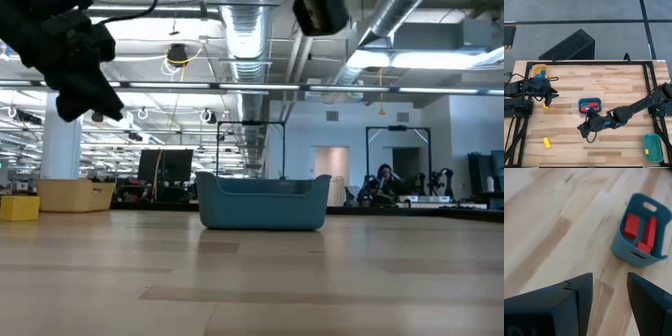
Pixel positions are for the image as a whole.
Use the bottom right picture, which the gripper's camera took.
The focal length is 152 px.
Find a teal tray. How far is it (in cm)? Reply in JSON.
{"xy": [625, 248], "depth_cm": 26.8}
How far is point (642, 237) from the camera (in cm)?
34.5
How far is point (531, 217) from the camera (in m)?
0.292
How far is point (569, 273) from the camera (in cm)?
26.2
